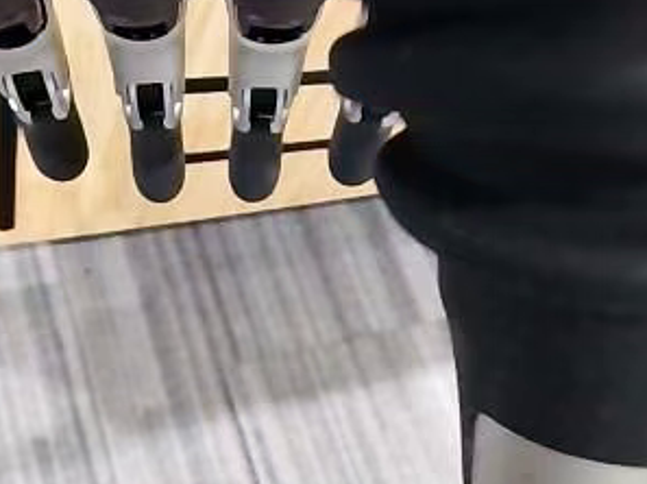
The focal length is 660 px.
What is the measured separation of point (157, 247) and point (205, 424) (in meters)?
0.193

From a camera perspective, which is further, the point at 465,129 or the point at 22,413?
the point at 22,413

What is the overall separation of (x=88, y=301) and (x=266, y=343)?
18.7cm

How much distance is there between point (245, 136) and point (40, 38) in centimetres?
5.9

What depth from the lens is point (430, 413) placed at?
718 millimetres

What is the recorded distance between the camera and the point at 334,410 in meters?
0.672

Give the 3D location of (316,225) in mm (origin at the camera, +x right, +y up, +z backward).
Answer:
(-9, 17, -777)

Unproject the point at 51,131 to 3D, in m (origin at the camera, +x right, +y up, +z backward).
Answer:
(-0.064, 0.026, -0.153)

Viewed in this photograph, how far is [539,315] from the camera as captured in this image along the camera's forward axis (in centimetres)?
6.9

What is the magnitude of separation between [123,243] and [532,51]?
0.646 metres

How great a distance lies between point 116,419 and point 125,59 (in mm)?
498

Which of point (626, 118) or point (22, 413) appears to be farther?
point (22, 413)

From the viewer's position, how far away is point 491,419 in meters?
0.080

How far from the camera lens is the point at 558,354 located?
7.0 centimetres

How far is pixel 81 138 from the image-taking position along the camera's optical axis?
6.46 inches

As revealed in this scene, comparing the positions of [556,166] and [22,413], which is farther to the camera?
[22,413]

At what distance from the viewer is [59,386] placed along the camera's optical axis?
56.7cm

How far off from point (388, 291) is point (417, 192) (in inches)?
27.93

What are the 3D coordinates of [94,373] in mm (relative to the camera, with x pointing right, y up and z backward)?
(-214, -122, -586)

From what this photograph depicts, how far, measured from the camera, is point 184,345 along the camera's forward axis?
638mm

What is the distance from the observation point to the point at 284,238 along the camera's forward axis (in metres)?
0.750
